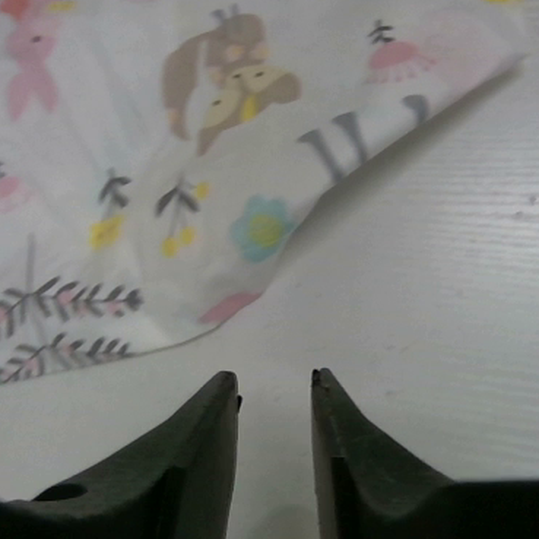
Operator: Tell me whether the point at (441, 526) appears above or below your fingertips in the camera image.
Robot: Below
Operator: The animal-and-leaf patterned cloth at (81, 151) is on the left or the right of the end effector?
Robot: Left
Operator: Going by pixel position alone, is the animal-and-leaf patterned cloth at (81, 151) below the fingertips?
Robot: No
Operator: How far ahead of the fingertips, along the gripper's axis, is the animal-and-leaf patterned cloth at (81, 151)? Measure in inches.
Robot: About 5.8in
